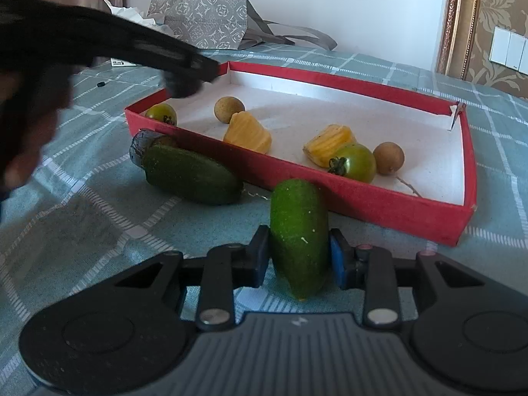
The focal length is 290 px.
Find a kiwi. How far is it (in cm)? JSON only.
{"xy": [227, 105], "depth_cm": 27.7}
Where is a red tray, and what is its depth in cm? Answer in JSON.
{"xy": [440, 222], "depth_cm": 15.8}
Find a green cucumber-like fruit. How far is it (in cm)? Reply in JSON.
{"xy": [188, 175], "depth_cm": 18.4}
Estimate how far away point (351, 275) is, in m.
0.097
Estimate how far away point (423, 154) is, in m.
0.258
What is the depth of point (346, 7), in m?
0.709
